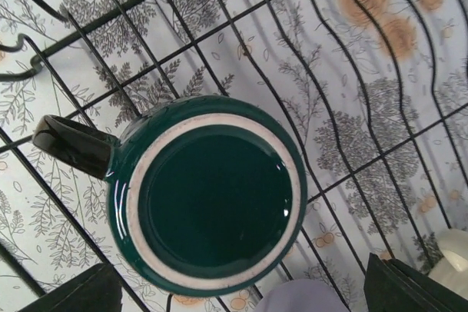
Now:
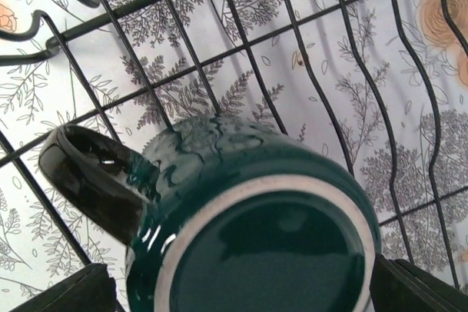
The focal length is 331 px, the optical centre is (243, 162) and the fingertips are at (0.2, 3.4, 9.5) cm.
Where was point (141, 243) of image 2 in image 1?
[111, 176]
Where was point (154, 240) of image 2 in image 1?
[121, 172]
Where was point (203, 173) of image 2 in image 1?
[152, 120]
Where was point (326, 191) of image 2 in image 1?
[245, 123]
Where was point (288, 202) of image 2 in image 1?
[218, 134]
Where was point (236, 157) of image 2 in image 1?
[178, 105]
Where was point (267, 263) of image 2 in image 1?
[211, 184]
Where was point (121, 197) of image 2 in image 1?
[97, 154]
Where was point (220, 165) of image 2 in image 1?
[165, 113]
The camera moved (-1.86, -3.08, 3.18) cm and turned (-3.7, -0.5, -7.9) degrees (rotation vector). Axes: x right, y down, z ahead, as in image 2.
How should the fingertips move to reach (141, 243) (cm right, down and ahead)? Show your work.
Same point in image 1: (111, 176)
Lens distortion: small
Corrected for the turn = (111, 176) rotated by (3.7, 0.5, 7.9) degrees = (115, 137)
Parallax in y = 137 − 243 = -106 px
Pixels from centre = 137 − 162 = -25 px
Depth = (focal length × move down − pixels from centre × move ahead) ÷ parallax = (331 × (-3.08) − (-25) × 3.18) ÷ (-106) = (-1019.48 − (-79.5)) ÷ (-106) = -939.98 ÷ (-106) = 8.9 cm
Right of the camera = (x − centre x) × depth ÷ focal length = (141 − 243) × 8.9 ÷ 331 = -2.7 cm
Down from the camera = (y − centre y) × depth ÷ focal length = (243 − 162) × 8.9 ÷ 331 = 2.2 cm
From the fingertips = (right, down, depth) − fingertips = (-2.7, 2.2, 8.9) − (0.2, 3.4, 9.5) = (-2.9, -1.2, -0.6) cm
Would the fingertips close on that exact spot? maybe
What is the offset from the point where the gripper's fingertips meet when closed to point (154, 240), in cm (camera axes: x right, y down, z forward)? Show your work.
Same point in image 1: (121, 172)
Lens distortion: small
Corrected for the turn = (121, 172) rotated by (3.7, 0.5, 7.9) degrees = (125, 134)
Parallax in y = 134 − 240 = -106 px
Pixels from centre = 134 − 162 = -28 px
Depth = (focal length × move down − pixels from centre × move ahead) ÷ parallax = (331 × (-3.08) − (-28) × 3.18) ÷ (-106) = (-1019.48 − (-89.04)) ÷ (-106) = -930.44 ÷ (-106) = 8.8 cm
Right of the camera = (x − centre x) × depth ÷ focal length = (154 − 243) × 8.8 ÷ 331 = -2.4 cm
Down from the camera = (y − centre y) × depth ÷ focal length = (240 − 162) × 8.8 ÷ 331 = 2.1 cm
From the fingertips = (right, down, depth) − fingertips = (-2.4, 2.1, 8.8) − (0.2, 3.4, 9.5) = (-2.6, -1.3, -0.7) cm
Would the fingertips close on that exact spot? maybe
